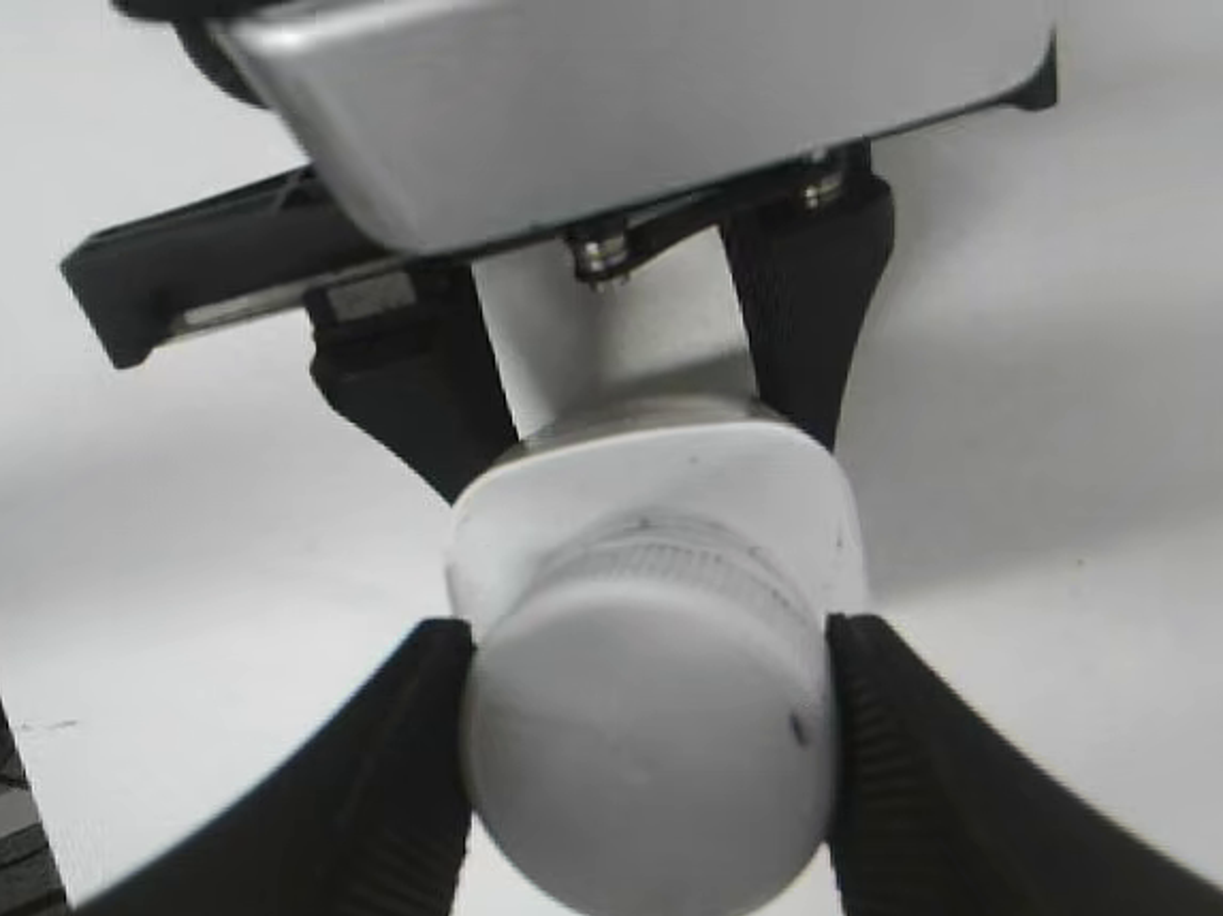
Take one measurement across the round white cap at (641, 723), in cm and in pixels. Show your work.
Physical size: about 3.4 cm
Opposite edges: (464, 723), (833, 723)
Apparent size = 833 - 464 = 369 px
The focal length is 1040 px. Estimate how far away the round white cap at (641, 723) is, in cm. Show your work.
Depth = focal length * physical size / apparent size = 1040 * 3.4 / 369 = 9.6 cm
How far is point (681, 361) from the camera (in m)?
0.228
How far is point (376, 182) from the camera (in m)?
0.082
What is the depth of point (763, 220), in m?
0.156
